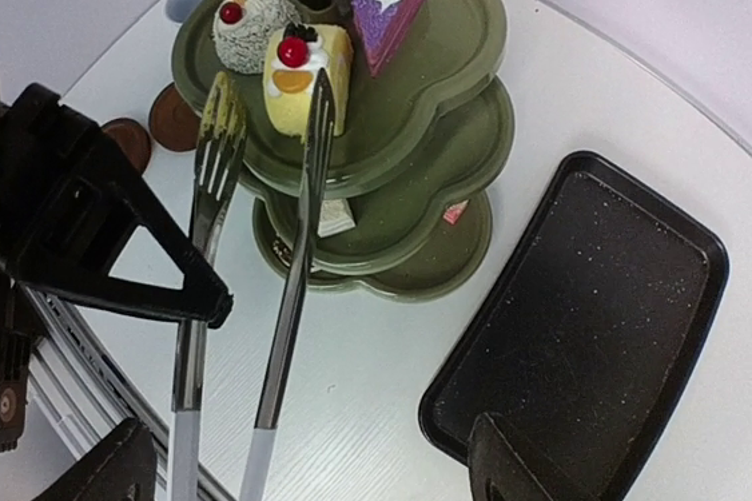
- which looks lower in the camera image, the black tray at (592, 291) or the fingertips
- In the camera image, the fingertips appear lower than the black tray at (592, 291).
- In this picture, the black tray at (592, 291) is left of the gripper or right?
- I'd say right.
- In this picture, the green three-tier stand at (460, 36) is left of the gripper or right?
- I'd say right.
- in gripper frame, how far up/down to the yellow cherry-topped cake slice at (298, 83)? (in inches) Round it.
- The gripper should go 2 inches up.
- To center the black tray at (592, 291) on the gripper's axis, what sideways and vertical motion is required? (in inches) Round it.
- Go 11 inches right and 7 inches down.
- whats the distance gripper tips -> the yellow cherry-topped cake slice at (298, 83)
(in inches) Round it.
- About 6 inches straight-line.
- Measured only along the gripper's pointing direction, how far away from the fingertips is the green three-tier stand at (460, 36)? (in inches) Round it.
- 8 inches forward.
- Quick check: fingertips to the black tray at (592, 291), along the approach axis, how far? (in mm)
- Roughly 266 millimeters.
